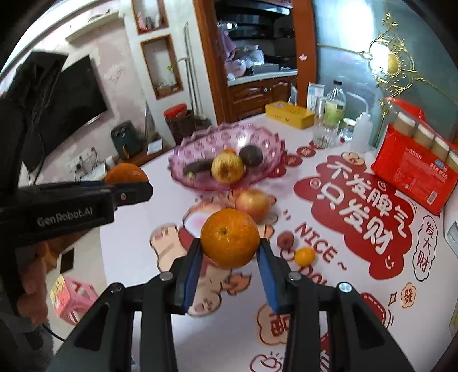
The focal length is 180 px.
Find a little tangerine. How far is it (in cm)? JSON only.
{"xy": [304, 256], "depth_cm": 24.7}
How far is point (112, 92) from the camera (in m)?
1.094
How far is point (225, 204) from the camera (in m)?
0.372
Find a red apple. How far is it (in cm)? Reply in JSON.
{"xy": [252, 205], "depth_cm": 29.5}
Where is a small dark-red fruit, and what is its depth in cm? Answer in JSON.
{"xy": [285, 239], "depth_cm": 27.1}
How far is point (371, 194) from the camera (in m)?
0.329
